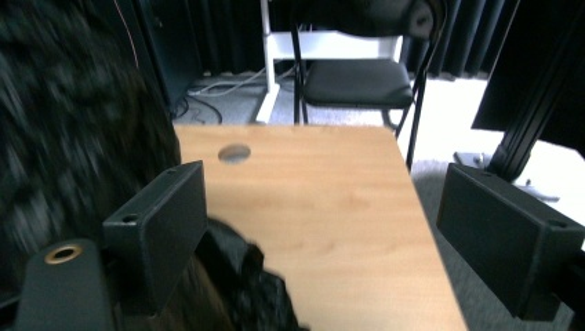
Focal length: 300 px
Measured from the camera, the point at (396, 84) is 103.8 centimeters away.
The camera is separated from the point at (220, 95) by 196.9 centimeters.
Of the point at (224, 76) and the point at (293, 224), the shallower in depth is the point at (293, 224).
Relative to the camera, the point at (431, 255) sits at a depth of 30.9 centimeters.
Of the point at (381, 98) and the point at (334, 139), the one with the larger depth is the point at (381, 98).
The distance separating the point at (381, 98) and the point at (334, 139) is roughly 58.1 centimeters.
